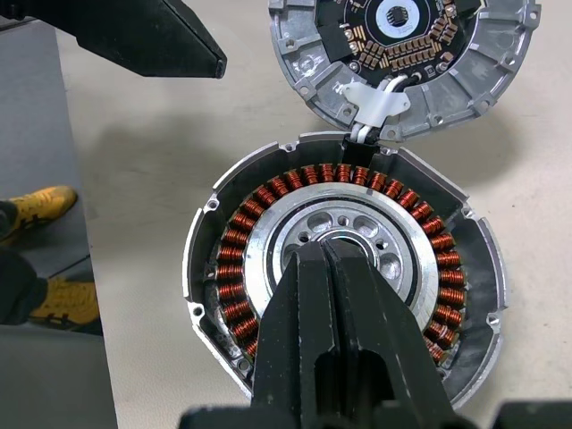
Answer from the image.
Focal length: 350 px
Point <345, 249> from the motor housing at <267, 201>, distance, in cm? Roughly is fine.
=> About 3 centimeters.
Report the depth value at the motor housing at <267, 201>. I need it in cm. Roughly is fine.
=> About 12 centimeters from the camera.
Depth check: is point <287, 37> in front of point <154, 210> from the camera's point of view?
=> yes
